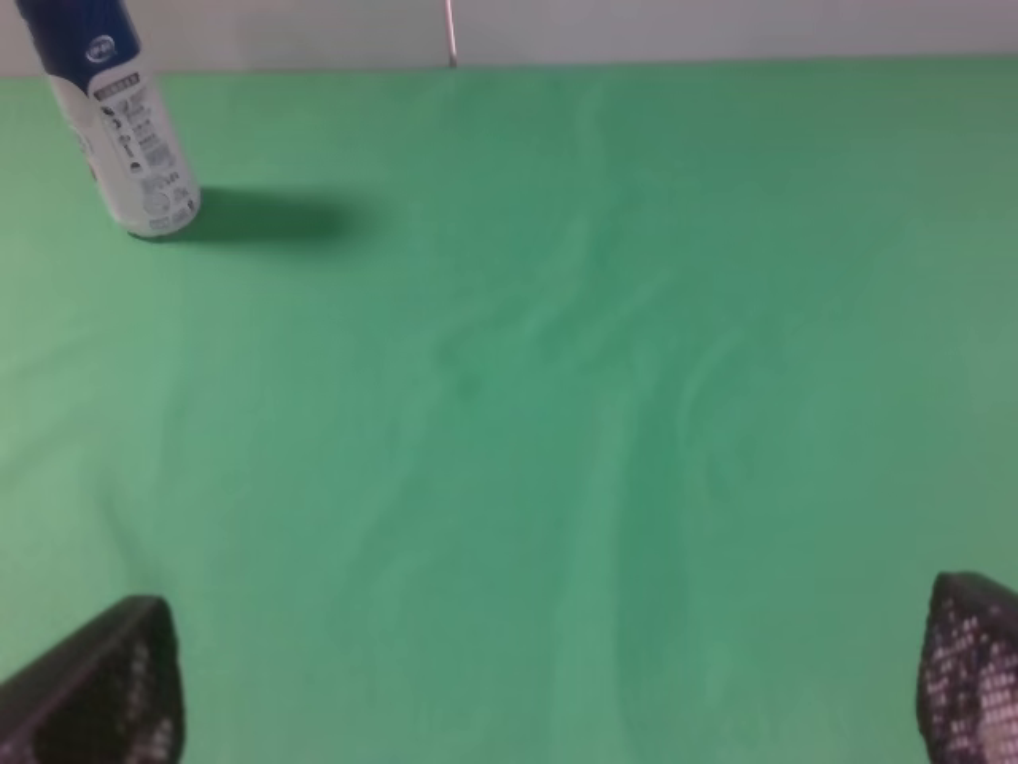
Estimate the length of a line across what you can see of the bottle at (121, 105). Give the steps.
True size ≈ 4.6 cm
Opposite edges: (71, 127), (156, 91)
Apparent size = √((156 − 71)² + (127 − 91)²) = 92 px
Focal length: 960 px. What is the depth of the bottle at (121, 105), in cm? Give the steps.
Depth = focal length × true size / apparent size = 960 × 4.6 / 92 = 48.0 cm
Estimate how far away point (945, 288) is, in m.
0.50
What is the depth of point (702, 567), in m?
0.40
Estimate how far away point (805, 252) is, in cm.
51.9
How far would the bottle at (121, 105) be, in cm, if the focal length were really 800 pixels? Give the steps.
Depth = focal length × true size / apparent size = 800 × 4.6 / 92 = 40.0 cm
